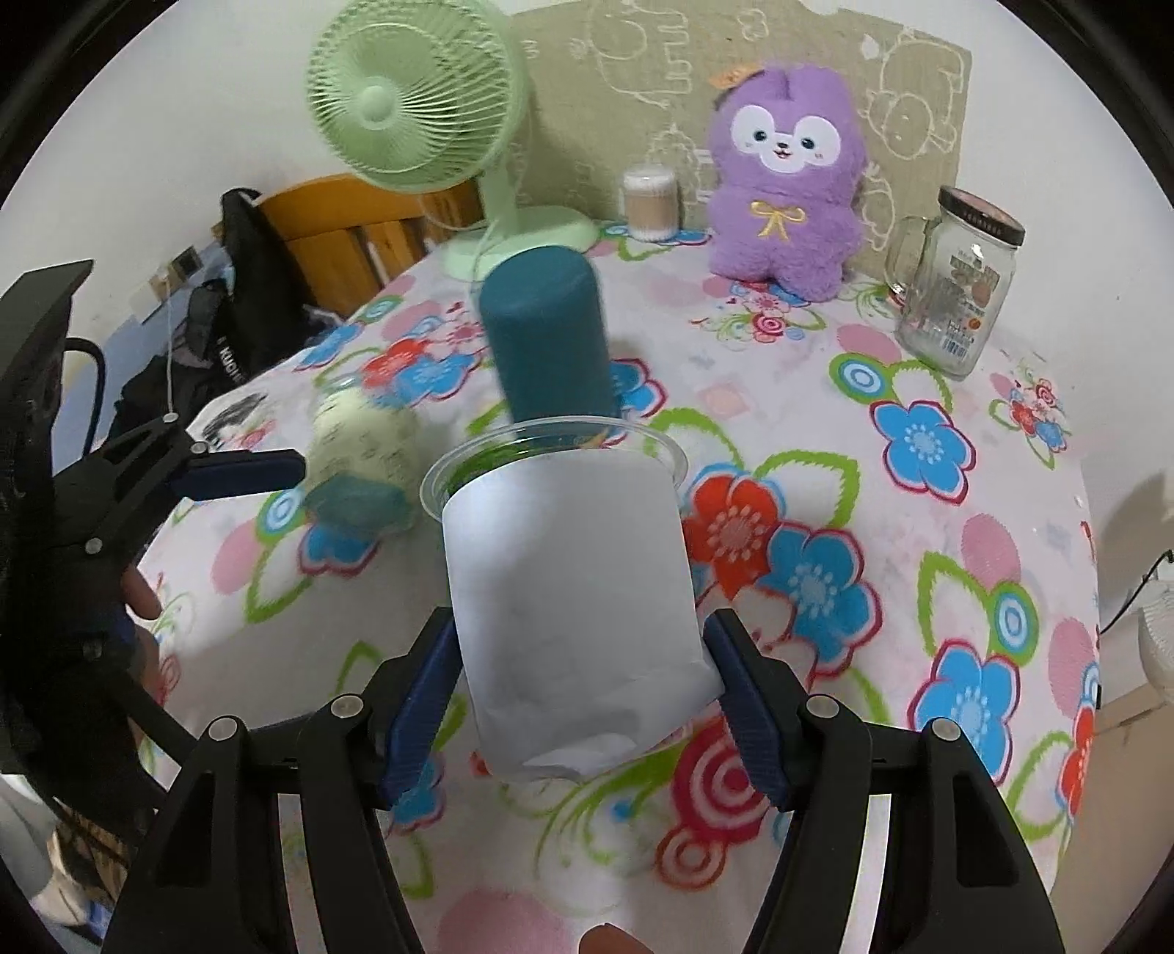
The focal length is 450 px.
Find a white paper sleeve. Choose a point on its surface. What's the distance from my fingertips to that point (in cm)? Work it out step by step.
Where the fingertips would meet: at (588, 625), depth ≈ 12.9 cm
White paper sleeve: at (573, 602), depth ≈ 8.7 cm
Forward = object depth - fingertip depth = 8.7 - 12.9 = -4.2 cm
Right of the fingertips ≈ -0.3 cm
Down from the fingertips ≈ -1.7 cm
Total distance = √(forward² + right² + down²) = √((-4.2)² + (-0.3)² + (-1.7)²) = 4.5 cm
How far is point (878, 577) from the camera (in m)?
0.191
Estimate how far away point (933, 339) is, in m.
0.251
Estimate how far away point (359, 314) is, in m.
0.416
